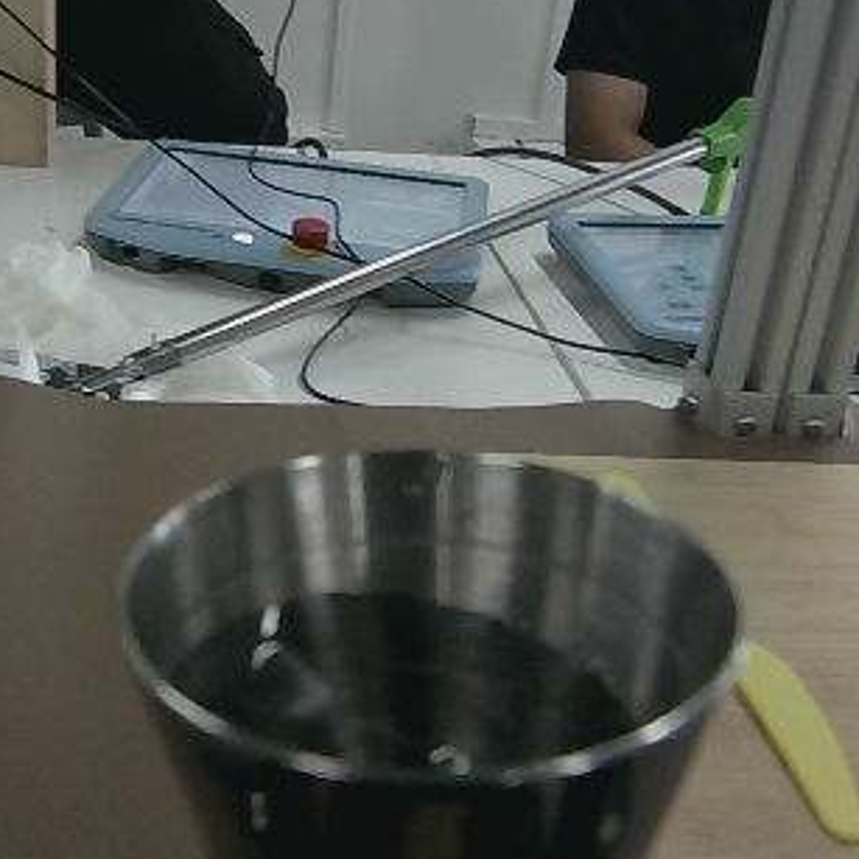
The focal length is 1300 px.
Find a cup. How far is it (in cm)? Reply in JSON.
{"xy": [432, 672], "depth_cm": 19.2}
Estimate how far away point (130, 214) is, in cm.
99.0
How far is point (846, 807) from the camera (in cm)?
36.4
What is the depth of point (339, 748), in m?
0.18
